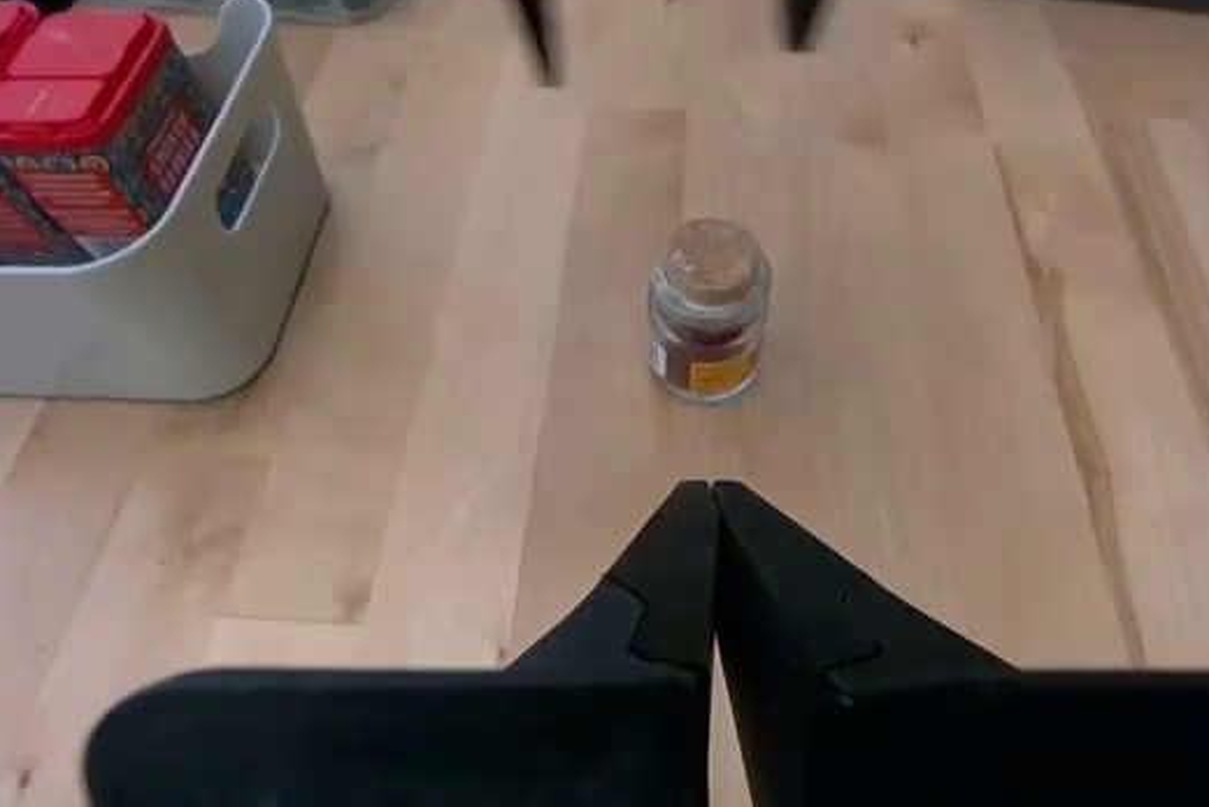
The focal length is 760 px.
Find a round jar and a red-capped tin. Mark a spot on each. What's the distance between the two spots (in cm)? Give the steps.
Round jar: pixel (710, 275), depth ≈ 22.9 cm
Red-capped tin: pixel (96, 117), depth ≈ 23.7 cm
Difference across the image ≈ 20.1 cm
Depth difference = 23.7 - 22.9 = 0.8 cm
Total distance = √(difference across the image² + depth difference²) = √(20.1² + 0.8²) = 20.1 cm
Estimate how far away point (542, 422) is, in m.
0.269
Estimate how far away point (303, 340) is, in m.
0.290
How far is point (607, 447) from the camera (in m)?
0.263
